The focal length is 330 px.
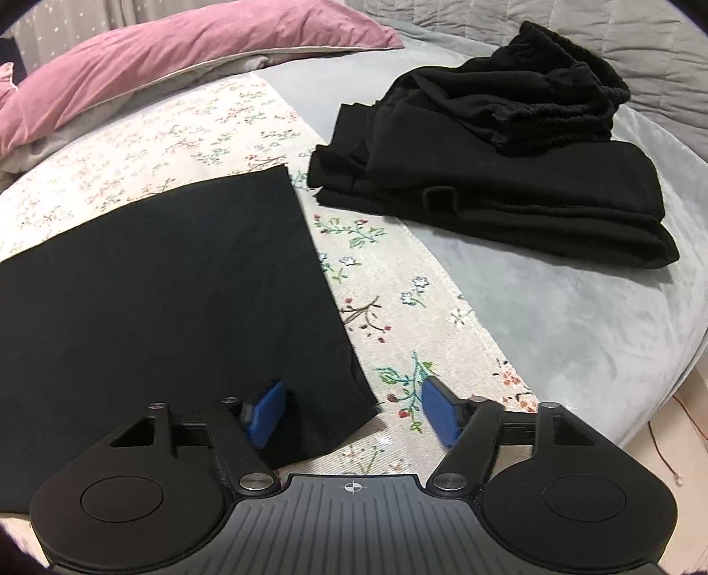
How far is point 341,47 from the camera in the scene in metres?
0.624

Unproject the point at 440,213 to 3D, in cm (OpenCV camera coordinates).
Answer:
(5.6, -6.2, 21.0)

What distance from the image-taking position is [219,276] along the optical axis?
193 mm

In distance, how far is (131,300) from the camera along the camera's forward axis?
0.182 m

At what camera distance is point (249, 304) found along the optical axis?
0.589 ft

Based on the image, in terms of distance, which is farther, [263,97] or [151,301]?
[263,97]

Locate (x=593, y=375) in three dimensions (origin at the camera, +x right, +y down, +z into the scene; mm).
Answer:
(131, 38, 146)

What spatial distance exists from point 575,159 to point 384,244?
17.4 centimetres

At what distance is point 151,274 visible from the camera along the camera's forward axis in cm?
19.5

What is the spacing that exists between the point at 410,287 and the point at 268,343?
0.085 m

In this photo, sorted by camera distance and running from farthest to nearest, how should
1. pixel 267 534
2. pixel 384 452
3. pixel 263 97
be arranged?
pixel 263 97
pixel 384 452
pixel 267 534

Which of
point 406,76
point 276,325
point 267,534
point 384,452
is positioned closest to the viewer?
point 267,534

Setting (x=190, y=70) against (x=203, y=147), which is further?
(x=190, y=70)

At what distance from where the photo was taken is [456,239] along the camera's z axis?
21.3 centimetres

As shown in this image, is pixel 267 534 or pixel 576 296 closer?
pixel 267 534

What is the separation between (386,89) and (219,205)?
351 mm

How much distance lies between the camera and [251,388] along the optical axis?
0.492ft

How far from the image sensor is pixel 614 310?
0.171 metres

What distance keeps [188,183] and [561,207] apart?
1.037 feet

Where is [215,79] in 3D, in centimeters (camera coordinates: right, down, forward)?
(-31.7, -51.3, 56.4)

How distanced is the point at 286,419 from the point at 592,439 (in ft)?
0.396

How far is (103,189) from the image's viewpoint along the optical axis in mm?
291

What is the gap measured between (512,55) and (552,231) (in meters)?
0.186
